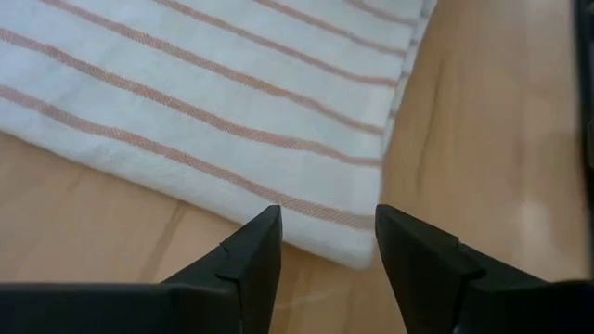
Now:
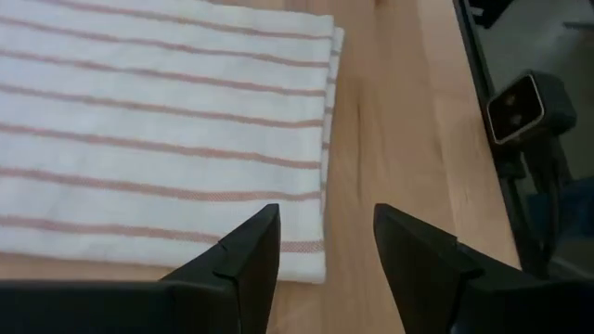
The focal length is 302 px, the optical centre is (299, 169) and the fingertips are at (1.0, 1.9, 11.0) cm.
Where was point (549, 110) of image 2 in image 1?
out of view
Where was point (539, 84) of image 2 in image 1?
out of view
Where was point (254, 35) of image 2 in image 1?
out of view
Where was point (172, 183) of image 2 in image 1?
[207, 106]
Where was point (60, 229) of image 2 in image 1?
[66, 121]
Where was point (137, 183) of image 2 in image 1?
[167, 95]
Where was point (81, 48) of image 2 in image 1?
out of view
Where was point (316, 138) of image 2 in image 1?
[384, 100]
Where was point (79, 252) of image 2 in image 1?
[81, 153]
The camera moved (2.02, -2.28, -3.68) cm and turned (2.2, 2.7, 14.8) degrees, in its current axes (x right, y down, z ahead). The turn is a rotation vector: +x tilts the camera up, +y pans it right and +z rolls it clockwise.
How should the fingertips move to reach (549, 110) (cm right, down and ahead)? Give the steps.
In image 1: out of view, so can't triangulate
Depth by eye ≈ 20.1 cm
Right of the camera ≈ 16.9 cm
Down from the camera ≈ -4.0 cm
From the fingertips = (right, down, depth) - fingertips = (16.9, -4.0, 20.1) - (1.0, 1.9, 11.0) = (15.9, -5.9, 9.1) cm
Would closing now pinch that exact spot? no
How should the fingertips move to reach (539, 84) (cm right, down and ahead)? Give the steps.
In image 1: out of view, so can't triangulate
Depth by eye ≈ 21.2 cm
Right of the camera ≈ 17.1 cm
Down from the camera ≈ -6.0 cm
From the fingertips = (right, down, depth) - fingertips = (17.1, -6.0, 21.2) - (1.0, 1.9, 11.0) = (16.1, -7.9, 10.2) cm
Would closing now pinch that exact spot? no
